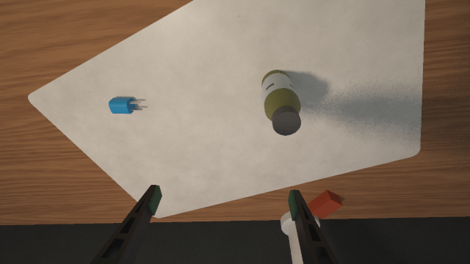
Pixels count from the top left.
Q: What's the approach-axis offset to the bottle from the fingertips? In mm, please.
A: around 110 mm
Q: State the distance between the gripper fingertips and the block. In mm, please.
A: around 356 mm
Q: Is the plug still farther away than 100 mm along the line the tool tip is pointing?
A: yes
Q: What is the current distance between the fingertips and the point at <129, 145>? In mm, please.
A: around 321 mm
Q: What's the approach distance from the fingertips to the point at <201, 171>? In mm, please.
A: around 209 mm
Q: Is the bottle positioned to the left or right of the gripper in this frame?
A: right
